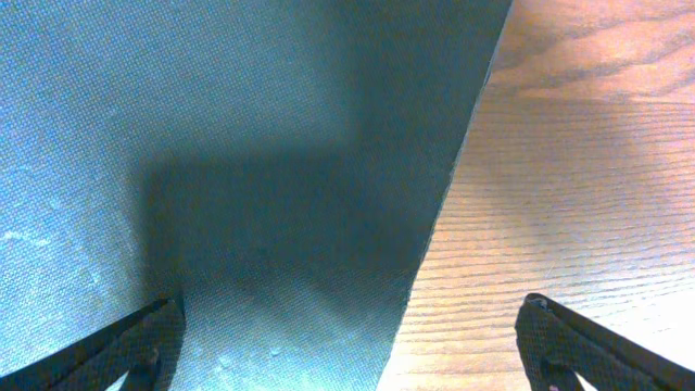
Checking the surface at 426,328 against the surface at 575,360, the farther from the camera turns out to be the surface at 426,328.
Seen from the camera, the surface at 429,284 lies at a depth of 20 cm.
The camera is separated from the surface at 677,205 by 22 cm.
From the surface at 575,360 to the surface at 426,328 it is 14 cm.
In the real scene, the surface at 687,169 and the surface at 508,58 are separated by 14 cm, point to point.
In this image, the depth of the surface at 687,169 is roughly 22 cm.
